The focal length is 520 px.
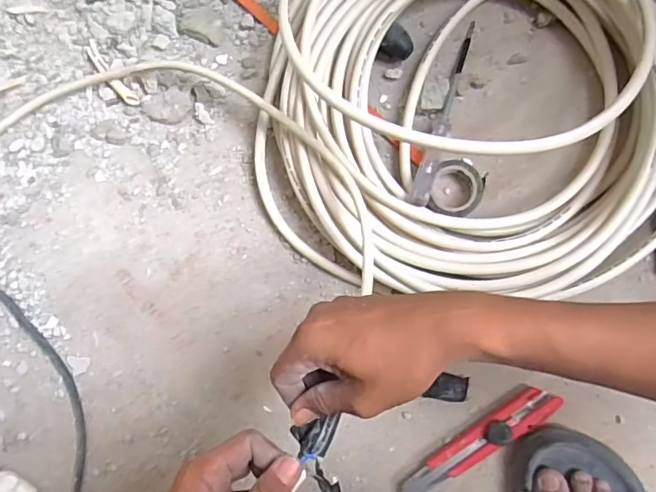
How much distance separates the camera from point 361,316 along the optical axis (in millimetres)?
314

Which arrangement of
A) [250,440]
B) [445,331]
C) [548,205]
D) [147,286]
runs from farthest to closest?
[147,286], [548,205], [250,440], [445,331]

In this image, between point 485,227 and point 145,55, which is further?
point 145,55

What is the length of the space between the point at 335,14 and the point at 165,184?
23.9 cm

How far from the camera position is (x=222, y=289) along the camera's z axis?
52.3 centimetres

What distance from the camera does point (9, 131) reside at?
561 mm

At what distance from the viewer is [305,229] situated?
52.0 cm

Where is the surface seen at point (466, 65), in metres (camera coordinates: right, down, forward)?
(0.137, -0.179, 0.515)

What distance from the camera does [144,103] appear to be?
1.780 ft

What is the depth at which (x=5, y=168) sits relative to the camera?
557mm

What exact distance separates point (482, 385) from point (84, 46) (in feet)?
1.762

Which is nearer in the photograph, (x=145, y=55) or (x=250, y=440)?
(x=250, y=440)

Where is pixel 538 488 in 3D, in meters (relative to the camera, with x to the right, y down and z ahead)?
(0.183, 0.211, 0.451)

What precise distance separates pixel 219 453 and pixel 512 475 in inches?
11.36

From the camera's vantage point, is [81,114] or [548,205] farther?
[81,114]

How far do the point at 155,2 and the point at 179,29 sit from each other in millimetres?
39

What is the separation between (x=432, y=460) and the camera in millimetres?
479

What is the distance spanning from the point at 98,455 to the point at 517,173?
50.2 cm

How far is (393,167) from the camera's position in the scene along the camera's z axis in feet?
1.668

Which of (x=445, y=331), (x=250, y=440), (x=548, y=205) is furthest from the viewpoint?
(x=548, y=205)

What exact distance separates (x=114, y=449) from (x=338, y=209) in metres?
0.328

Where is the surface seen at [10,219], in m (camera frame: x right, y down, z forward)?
(-0.338, -0.028, 0.553)

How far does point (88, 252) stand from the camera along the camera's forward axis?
54.4 cm
